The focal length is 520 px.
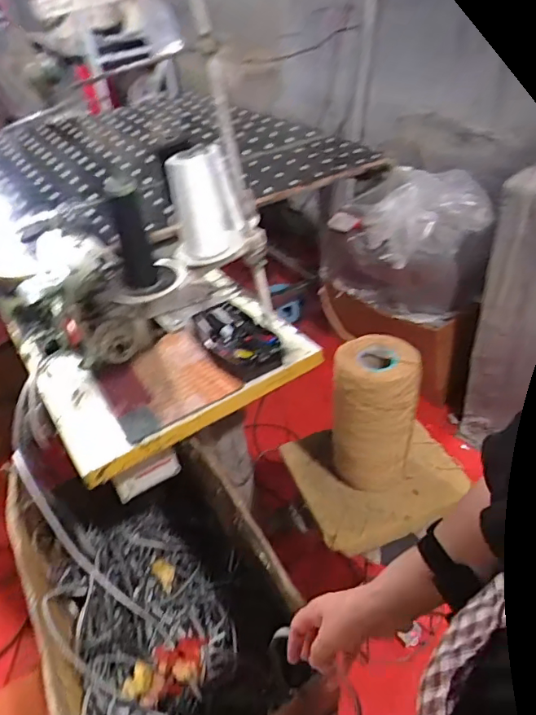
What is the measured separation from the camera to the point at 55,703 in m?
0.798

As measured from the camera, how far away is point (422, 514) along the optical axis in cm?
103.9

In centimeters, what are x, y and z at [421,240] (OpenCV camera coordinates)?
(47.5, -36.2, 161.5)

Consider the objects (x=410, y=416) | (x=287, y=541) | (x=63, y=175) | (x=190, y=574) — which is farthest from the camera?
(x=63, y=175)

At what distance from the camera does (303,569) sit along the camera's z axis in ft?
4.864

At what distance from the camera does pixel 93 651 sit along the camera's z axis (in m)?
1.124

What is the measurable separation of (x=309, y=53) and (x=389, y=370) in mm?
1734

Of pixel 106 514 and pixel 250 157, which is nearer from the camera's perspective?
pixel 106 514

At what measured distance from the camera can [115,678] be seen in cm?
106.6

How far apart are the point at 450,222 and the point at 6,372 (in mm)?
1652

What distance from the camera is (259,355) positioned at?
41.56 inches

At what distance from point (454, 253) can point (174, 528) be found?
1.194m

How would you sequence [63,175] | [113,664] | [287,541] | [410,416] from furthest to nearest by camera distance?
[63,175] > [287,541] > [113,664] > [410,416]

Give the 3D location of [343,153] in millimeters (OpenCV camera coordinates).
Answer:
(262, -710, 1813)

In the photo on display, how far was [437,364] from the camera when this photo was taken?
184.1cm

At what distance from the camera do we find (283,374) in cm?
108.8

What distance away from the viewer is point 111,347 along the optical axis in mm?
1131

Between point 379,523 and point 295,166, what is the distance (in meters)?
1.239

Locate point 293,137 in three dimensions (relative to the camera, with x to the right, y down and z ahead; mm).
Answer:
(100, -858, 2030)

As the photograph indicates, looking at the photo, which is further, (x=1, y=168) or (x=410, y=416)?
(x=1, y=168)

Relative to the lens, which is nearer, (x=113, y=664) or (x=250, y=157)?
(x=113, y=664)

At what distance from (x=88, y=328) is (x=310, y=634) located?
2.517 ft

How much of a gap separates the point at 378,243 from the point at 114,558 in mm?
1212
